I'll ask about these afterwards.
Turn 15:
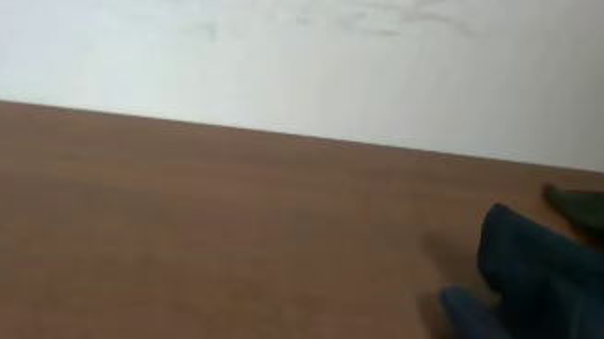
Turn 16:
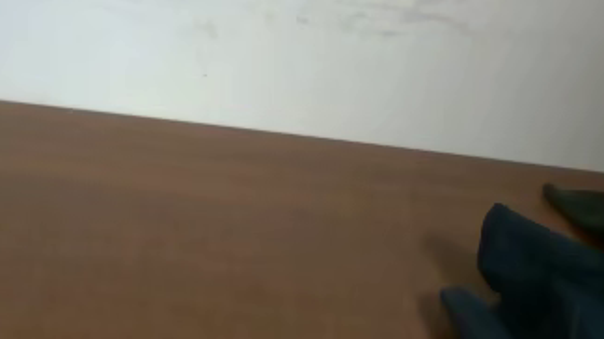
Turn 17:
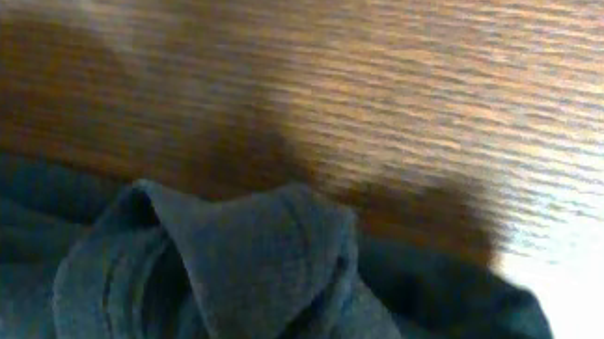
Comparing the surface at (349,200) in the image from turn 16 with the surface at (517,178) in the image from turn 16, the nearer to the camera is the surface at (349,200) in the image from turn 16.
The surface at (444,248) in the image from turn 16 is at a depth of 0.48 m.
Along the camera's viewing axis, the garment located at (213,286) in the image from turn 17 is 0.09 m out.
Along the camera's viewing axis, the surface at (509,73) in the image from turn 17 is 0.12 m out.
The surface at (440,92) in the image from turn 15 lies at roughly 0.62 m from the camera.
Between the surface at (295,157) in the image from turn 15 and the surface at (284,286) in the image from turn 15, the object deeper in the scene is the surface at (295,157) in the image from turn 15.
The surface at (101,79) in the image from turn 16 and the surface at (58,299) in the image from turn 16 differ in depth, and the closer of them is the surface at (58,299) in the image from turn 16.
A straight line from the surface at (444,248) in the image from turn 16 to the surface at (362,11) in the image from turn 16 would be 0.24 m long.
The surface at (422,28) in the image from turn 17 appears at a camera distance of 0.12 m.
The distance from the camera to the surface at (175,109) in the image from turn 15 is 0.62 m.
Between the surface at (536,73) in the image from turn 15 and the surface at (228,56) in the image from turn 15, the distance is 0.30 m.
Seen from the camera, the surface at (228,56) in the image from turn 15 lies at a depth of 0.60 m.
